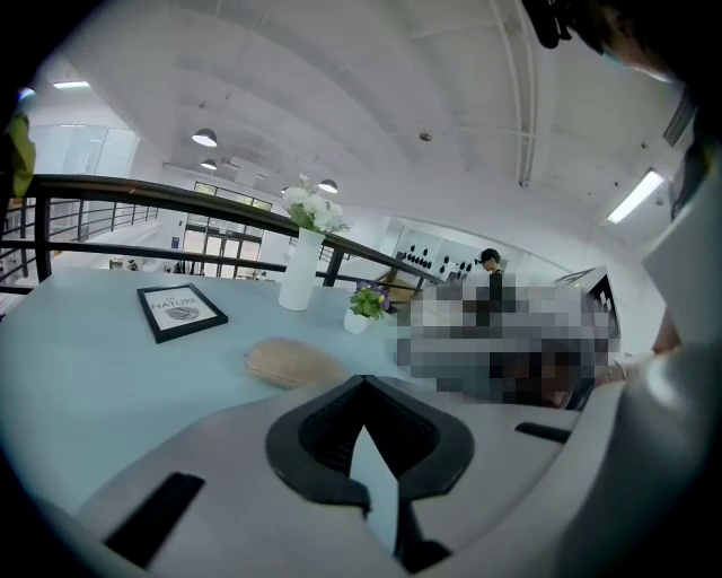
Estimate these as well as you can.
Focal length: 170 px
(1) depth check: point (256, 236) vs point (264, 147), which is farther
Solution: point (256, 236)
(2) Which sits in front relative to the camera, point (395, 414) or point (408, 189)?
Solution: point (395, 414)
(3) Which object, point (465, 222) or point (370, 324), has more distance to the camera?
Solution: point (465, 222)
